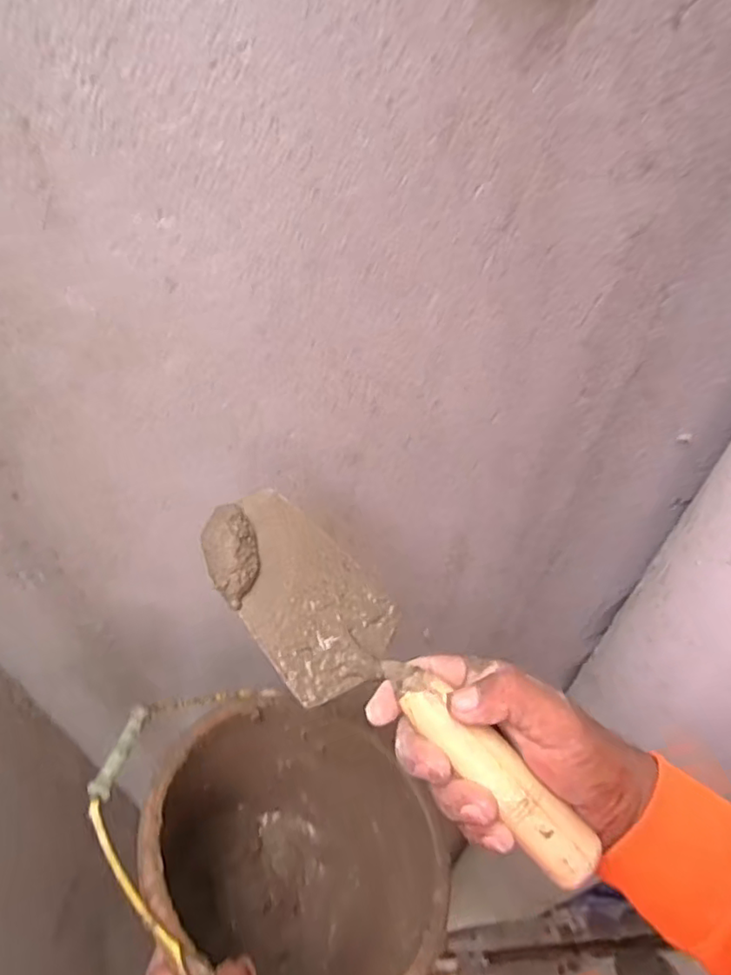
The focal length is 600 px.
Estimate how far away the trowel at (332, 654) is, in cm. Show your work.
Edge pixels: (243, 504), (582, 888)
True size ~ 30.7 cm
Size in pixels = sqrt((582 - 243)**2 + (888 - 504)**2) = 512 px
Depth = focal length * true size / size in pixels = 600 * 30.7 / 512 = 36.0 cm
